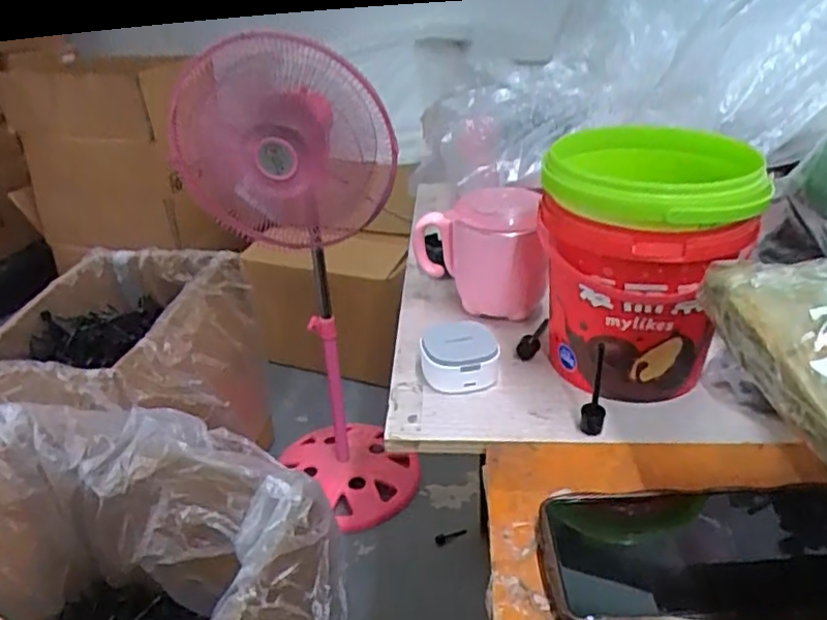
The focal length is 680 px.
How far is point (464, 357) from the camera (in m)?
0.47
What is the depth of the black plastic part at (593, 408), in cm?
42.0
